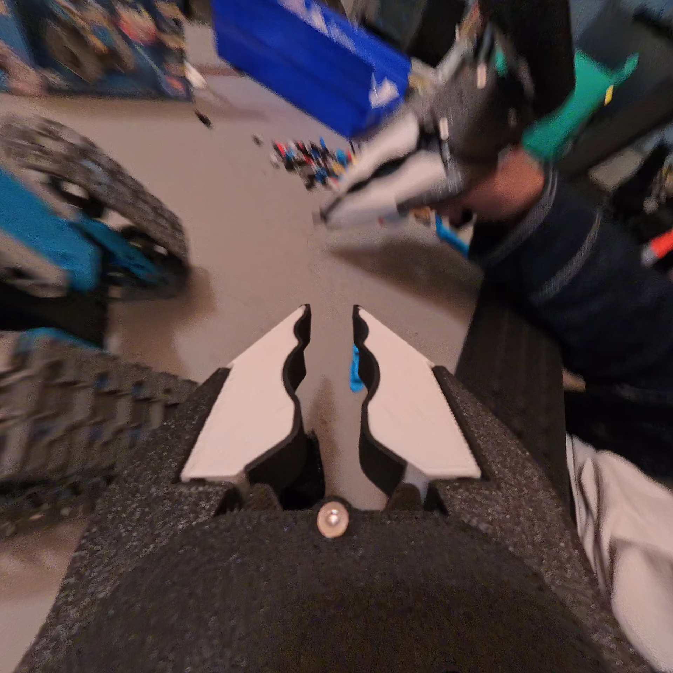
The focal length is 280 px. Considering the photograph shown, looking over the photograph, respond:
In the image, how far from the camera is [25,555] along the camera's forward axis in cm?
10.8

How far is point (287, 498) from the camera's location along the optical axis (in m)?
0.15

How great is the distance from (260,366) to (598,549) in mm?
299

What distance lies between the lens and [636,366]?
0.894 ft

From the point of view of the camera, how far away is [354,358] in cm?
21.5

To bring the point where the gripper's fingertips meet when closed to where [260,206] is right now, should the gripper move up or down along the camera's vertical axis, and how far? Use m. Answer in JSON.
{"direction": "up", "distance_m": 0.116}

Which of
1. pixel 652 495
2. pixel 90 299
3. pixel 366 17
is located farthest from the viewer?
pixel 366 17

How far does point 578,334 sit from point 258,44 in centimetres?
59.1

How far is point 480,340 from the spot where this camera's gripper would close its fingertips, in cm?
17.4

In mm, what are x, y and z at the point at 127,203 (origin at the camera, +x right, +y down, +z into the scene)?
(-104, -66, 140)

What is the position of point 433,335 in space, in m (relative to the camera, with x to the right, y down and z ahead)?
(0.092, -0.001, 0.266)

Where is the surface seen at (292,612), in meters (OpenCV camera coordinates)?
(-0.006, 0.040, 0.041)

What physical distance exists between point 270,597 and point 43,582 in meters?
0.13

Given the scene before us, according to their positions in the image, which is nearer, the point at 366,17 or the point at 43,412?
the point at 43,412

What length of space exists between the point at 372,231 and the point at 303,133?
0.22m

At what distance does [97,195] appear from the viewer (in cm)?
12.4

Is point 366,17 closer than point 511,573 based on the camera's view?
No

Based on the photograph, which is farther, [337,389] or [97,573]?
[337,389]

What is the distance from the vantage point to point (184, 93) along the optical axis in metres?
0.34

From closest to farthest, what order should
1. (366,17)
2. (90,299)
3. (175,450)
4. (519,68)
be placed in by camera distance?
(175,450) < (90,299) < (519,68) < (366,17)

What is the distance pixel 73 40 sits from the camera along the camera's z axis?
0.833ft

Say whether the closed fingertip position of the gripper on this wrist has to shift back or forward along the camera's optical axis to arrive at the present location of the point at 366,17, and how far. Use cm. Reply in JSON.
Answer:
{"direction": "forward", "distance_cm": 377.2}

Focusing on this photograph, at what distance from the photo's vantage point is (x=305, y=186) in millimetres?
335

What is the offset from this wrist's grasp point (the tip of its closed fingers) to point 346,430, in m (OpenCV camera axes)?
(0.006, 0.075, 0.030)

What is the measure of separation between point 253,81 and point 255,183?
305 mm

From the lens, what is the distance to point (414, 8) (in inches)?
163.91

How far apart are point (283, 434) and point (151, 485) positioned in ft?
0.10
